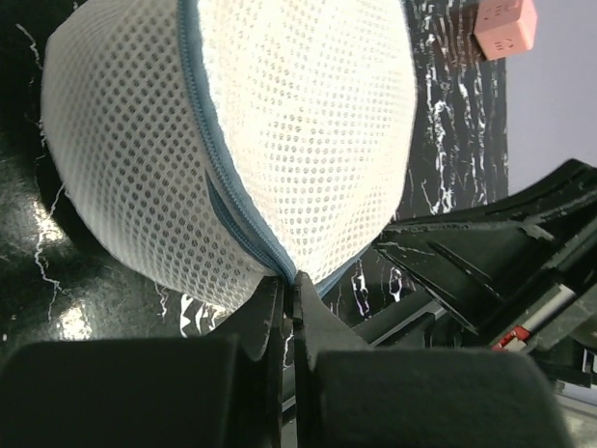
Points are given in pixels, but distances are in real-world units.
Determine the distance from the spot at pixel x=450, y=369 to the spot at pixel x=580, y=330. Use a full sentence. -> distance from the spot at pixel x=450, y=369 to the spot at pixel x=580, y=330 is roughly 0.208 m
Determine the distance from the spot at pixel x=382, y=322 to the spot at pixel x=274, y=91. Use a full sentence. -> distance from the spot at pixel x=382, y=322 to the spot at pixel x=274, y=91 is roughly 0.314 m
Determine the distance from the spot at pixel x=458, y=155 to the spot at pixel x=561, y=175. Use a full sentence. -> distance from the spot at pixel x=458, y=155 to the spot at pixel x=561, y=175 is roughly 0.319 m
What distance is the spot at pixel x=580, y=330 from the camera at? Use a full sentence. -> Relative to the camera, the spot at pixel x=580, y=330 sits at a depth of 0.190 m.
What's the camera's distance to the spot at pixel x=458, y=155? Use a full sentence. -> The range from the camera to the spot at pixel x=458, y=155 is 0.503 m.
